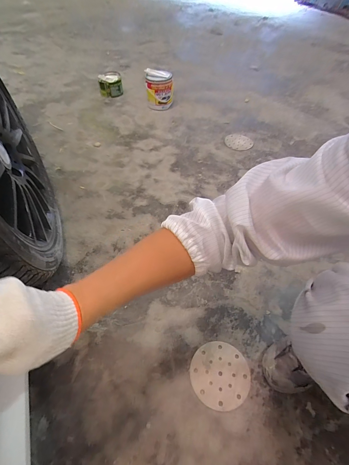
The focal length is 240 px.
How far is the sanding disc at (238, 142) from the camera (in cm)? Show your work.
Endpoints: (224, 138), (252, 147)
Physical span ≈ 14.5 cm
Apparent span = √((252 - 224)² + (147 - 138)²) = 29 px
Distance = focal length × physical span / apparent span = 240 × 14.5 / 29 = 120.0 cm
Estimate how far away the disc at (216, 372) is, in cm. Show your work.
Endpoints: (220, 341), (220, 411)
Physical span ≈ 17.1 cm
Apparent span = 411 - 341 = 70 px
Distance = focal length × physical span / apparent span = 240 × 17.1 / 70 = 58.6 cm
